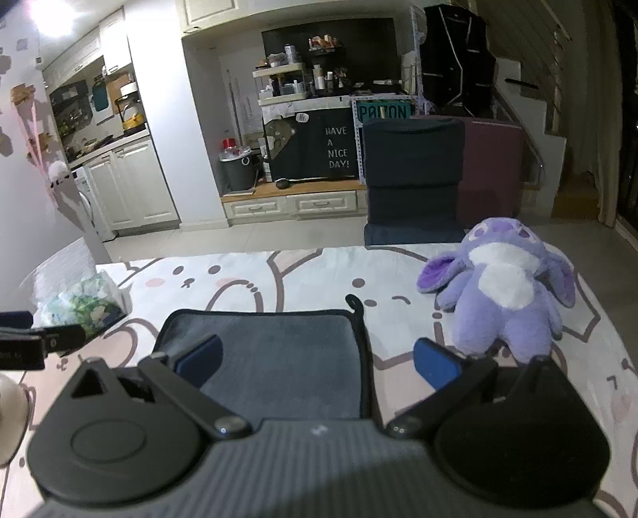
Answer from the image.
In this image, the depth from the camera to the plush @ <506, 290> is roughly 1.0 feet.
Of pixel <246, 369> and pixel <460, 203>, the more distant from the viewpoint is pixel <460, 203>.
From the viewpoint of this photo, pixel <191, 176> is 6.5 feet away.
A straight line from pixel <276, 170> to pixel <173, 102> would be 3.0 feet long.
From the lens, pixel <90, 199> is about 7.1 feet away.
